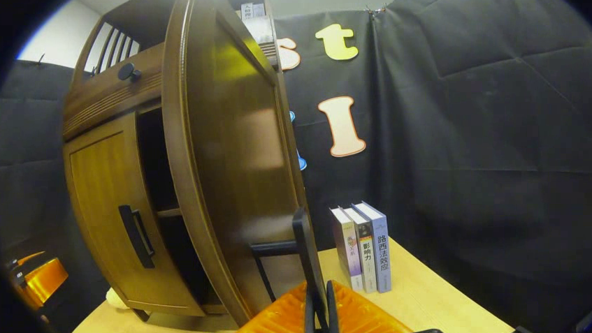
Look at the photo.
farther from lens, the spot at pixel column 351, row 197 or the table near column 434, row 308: The spot at pixel column 351, row 197.
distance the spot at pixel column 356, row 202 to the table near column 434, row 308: 740 mm.
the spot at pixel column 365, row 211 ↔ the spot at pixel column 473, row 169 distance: 372 mm.
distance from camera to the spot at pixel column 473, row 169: 515 mm.
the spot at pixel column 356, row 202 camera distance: 1059 mm.
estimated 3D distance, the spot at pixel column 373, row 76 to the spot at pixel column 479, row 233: 941 mm.
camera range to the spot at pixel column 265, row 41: 346 mm.
